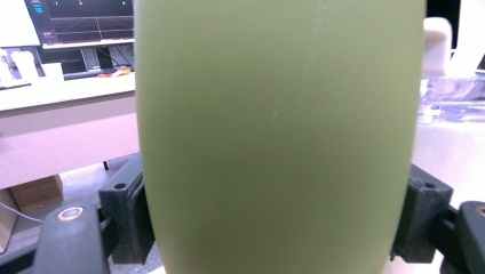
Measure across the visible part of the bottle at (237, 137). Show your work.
True size ≈ 6.0 cm
Edge pixels: (140, 137), (412, 137)
Size in the image = 412 − 140 = 272 px
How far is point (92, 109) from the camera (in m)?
1.24
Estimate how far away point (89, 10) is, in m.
1.43
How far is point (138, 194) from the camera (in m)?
0.07
